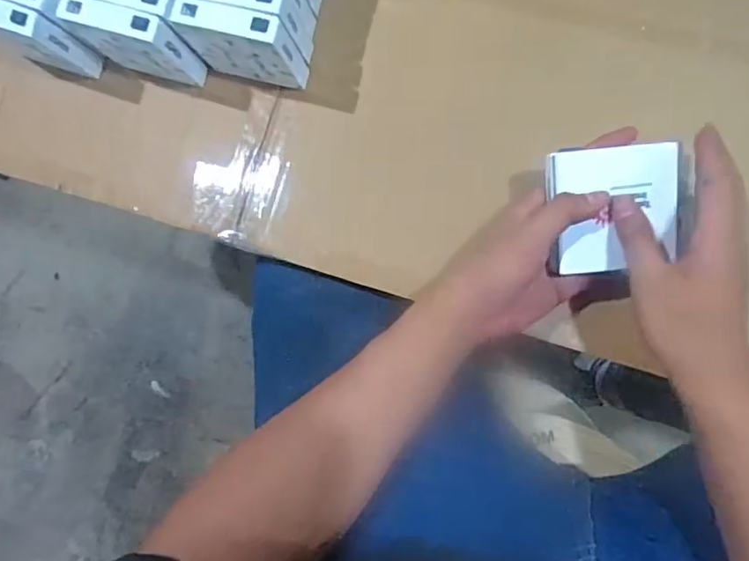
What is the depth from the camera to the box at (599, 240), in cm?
39.2
